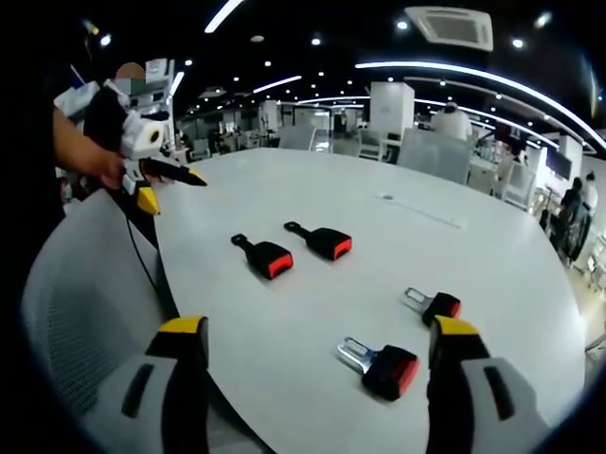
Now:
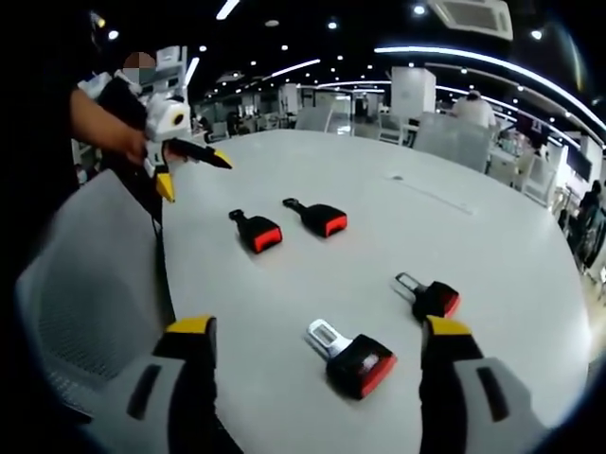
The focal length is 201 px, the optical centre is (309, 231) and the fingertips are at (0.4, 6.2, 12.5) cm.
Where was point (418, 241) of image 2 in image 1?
[417, 257]
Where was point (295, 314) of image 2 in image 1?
[319, 334]
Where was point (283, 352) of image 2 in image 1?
[312, 369]
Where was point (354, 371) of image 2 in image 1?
[389, 376]
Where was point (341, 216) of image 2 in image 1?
[347, 239]
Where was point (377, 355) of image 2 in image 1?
[405, 360]
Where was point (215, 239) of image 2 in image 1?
[222, 265]
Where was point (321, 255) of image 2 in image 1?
[331, 278]
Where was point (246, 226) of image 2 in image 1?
[253, 252]
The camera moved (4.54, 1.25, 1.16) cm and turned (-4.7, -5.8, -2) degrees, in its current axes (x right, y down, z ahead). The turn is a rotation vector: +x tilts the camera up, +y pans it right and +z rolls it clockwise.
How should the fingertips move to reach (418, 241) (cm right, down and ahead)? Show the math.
In image 1: (417, 257)
Lens distortion: significant, but it mostly cancels in the depth
With the camera's turn undone = (417, 257) rotated by (4.7, 5.8, 2) degrees = (443, 246)
Shift in x = 443 - 418 = 25 px
Pixels from centre = 443 - 309 = 134 px
Depth = (focal length * move right - pixels from centre * move ahead) / shift = (201 * 4.54 - 134 * 1.16) / 25 = (912.54 - 155.44) / 25 = 757.1 / 25 = 30.3 cm
Right of the camera ~ 18.4 cm
Down from the camera ~ 1.6 cm
From the fingertips = (right, down, depth) - fingertips = (18.4, 1.6, 30.3) - (0.4, 6.2, 12.5) = (18.0, -4.6, 17.8) cm
Between the fingers? no
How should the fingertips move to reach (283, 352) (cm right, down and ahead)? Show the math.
In image 1: (312, 369)
Lens distortion: too large to triangulate
Depth by eye ~ 16.7 cm
Right of the camera ~ -2.5 cm
Down from the camera ~ 11.6 cm
From the fingertips = (right, down, depth) - fingertips = (-2.5, 11.6, 16.7) - (0.4, 6.2, 12.5) = (-2.9, 5.4, 4.2) cm
Between the fingers? no
